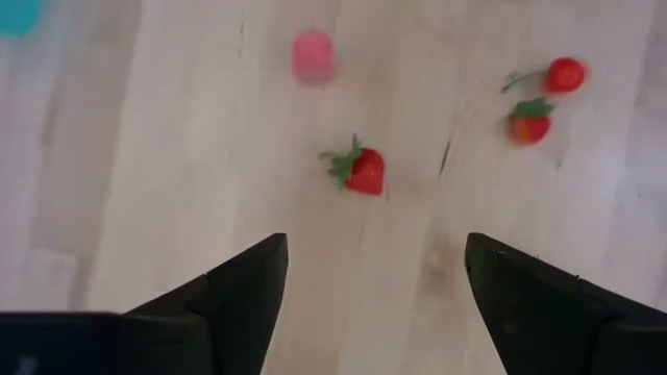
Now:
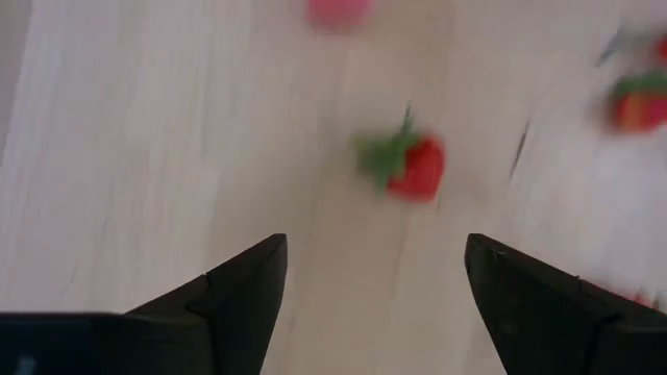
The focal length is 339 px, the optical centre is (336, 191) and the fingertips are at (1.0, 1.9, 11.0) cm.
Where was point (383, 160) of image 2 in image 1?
[343, 168]
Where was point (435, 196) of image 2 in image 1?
[382, 191]
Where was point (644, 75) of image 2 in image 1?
[533, 101]
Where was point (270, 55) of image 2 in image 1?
[271, 101]
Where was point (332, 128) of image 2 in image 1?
[310, 147]
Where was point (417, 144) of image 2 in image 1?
[361, 156]
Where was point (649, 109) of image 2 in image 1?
[533, 128]
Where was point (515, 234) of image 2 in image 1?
[446, 216]
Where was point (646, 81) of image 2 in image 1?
[528, 107]
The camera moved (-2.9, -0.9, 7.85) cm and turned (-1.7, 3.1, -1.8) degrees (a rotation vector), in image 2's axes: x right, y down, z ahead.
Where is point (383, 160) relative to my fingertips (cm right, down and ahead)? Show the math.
Match in image 1: (343, 168)
Lens distortion: small
Corrected for the turn = (343, 168) rotated by (1.7, -3.1, 1.8) degrees = (326, 158)
Parallax in x = 326 - 383 = -57 px
Pixels from centre = 326 - 336 = -10 px
Depth = (focal length * move right - pixels from centre * move ahead) / parallax = (339 * (-2.9) - (-10) * 7.85) / (-57) = (-983.1 - (-78.5)) / (-57) = -904.6 / (-57) = 15.9 cm
Right of the camera = (x - centre x) * depth / focal length = (383 - 336) * 15.9 / 339 = 2.2 cm
Down from the camera = (y - centre y) * depth / focal length = (160 - 191) * 15.9 / 339 = -1.5 cm
Offset = (right, down, depth) - fingertips = (2.2, -1.5, 15.9) - (1.0, 1.9, 11.0) = (1.2, -3.4, 4.9) cm
Between the fingers? no
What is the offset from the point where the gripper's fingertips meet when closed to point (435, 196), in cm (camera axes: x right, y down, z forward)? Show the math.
Match in image 1: (382, 191)
Lens distortion: small
Corrected for the turn = (382, 191) rotated by (1.7, -3.1, 1.8) degrees = (364, 182)
Parallax in x = 364 - 435 = -71 px
Pixels from centre = 364 - 336 = 28 px
Depth = (focal length * move right - pixels from centre * move ahead) / parallax = (339 * (-2.9) - 28 * 7.85) / (-71) = (-983.1 - 219.8) / (-71) = -1202.9 / (-71) = 16.9 cm
Right of the camera = (x - centre x) * depth / focal length = (435 - 336) * 16.9 / 339 = 4.9 cm
Down from the camera = (y - centre y) * depth / focal length = (196 - 191) * 16.9 / 339 = 0.2 cm
Offset = (right, down, depth) - fingertips = (4.9, 0.2, 16.9) - (1.0, 1.9, 11.0) = (3.9, -1.7, 5.9) cm
Between the fingers? no
